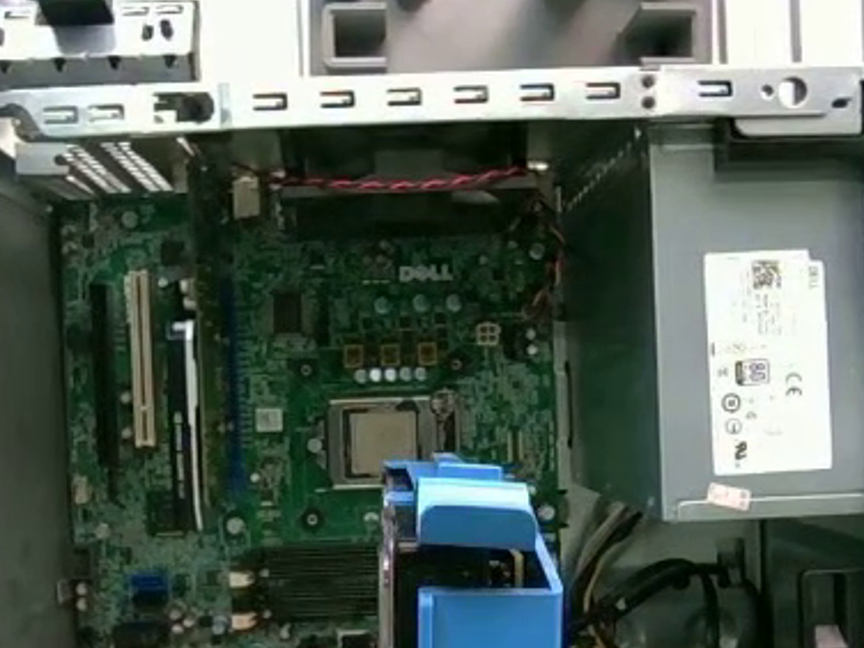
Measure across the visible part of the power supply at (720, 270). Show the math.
Physical size ≈ 13.3 cm
Endpoints: (716, 135), (730, 516)
Size in pixels = √((730 - 716)² + (516 - 135)²) = 381 px
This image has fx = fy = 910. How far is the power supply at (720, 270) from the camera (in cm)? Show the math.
Depth = focal length × physical size / size in pixels = 910 × 13.3 / 381 = 31.8 cm
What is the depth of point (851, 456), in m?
0.319
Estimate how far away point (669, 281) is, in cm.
31.7
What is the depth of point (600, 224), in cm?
38.4
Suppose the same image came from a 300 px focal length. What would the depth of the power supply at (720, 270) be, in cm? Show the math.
Depth = focal length × physical size / size in pixels = 300 × 13.3 / 381 = 10.5 cm
